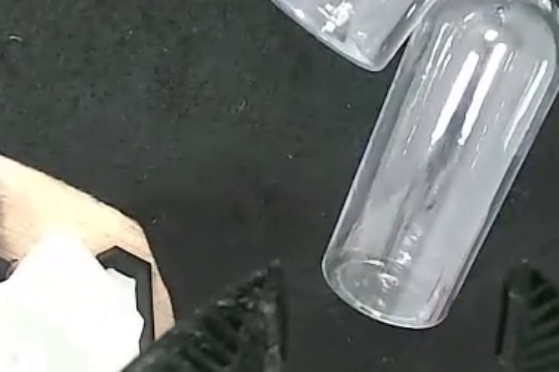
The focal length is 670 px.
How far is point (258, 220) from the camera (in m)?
0.217
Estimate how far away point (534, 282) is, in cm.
12.5
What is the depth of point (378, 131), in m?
0.184
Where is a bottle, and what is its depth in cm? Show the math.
Location: (484, 67)
Opposite edges: (391, 87), (525, 153)
Size in pixels = √((525 - 391)² + (153 - 87)²) = 149 px
True size ≈ 4.0 cm
Distance = focal length × true size / size in pixels = 670 × 4.0 / 149 = 18.0 cm
